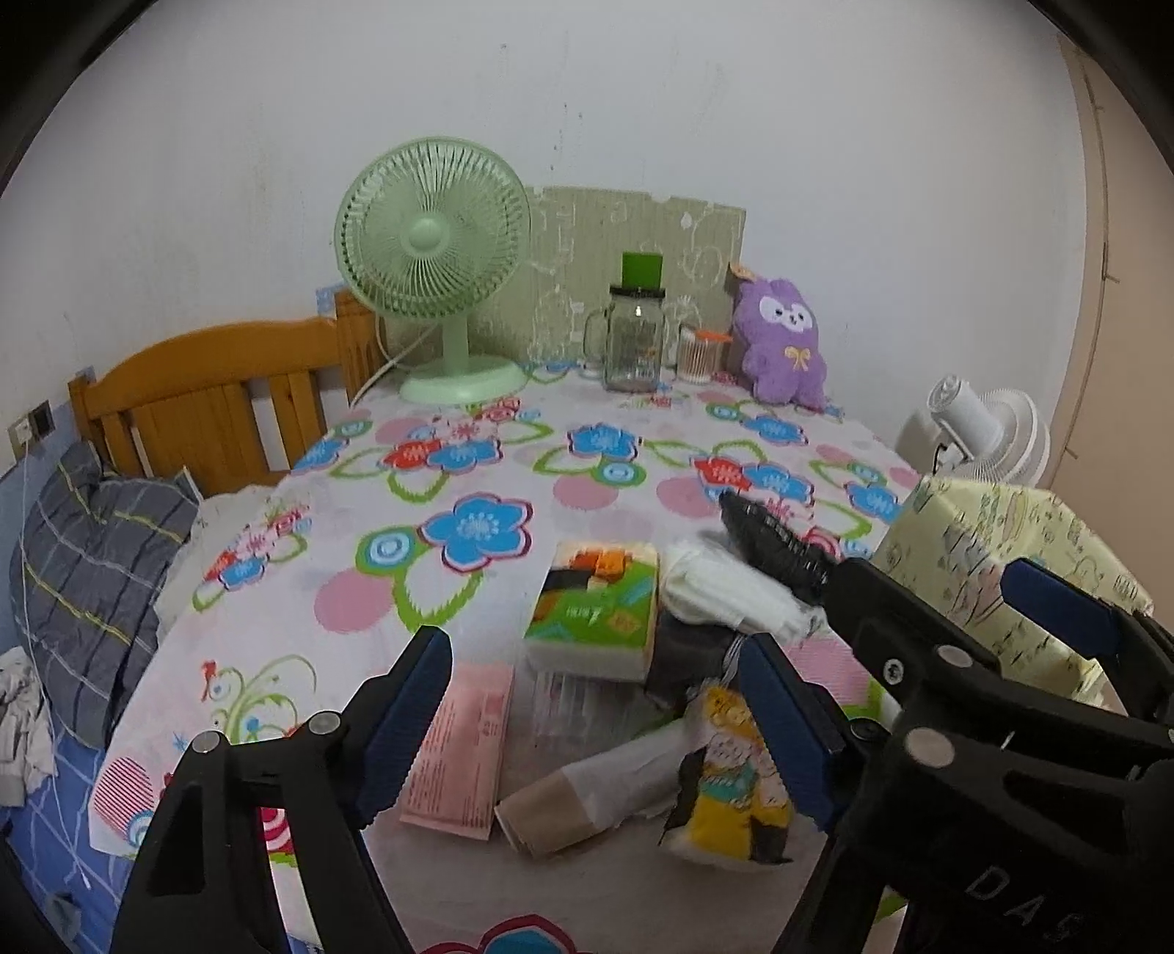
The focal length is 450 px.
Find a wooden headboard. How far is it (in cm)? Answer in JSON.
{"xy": [213, 397], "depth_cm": 60.2}
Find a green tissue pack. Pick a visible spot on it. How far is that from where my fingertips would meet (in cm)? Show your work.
Where the fingertips would meet: at (591, 631), depth ≈ 13.1 cm
Green tissue pack: at (595, 610), depth ≈ 19.6 cm
Ahead = object depth - fingertip depth = 19.6 - 13.1 = 6.5 cm
Right of the fingertips ≈ 0.2 cm
Down from the fingertips ≈ 0.8 cm
Total distance = sqrt(ahead^2 + right^2 + down^2) = sqrt(6.5^2 + 0.2^2 + 0.8^2) = 6.6 cm
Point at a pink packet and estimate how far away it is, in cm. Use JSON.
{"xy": [459, 749], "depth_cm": 17.3}
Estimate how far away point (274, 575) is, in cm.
26.3
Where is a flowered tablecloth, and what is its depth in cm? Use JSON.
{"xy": [478, 529], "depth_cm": 32.2}
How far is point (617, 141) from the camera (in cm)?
49.7
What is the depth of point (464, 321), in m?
0.53
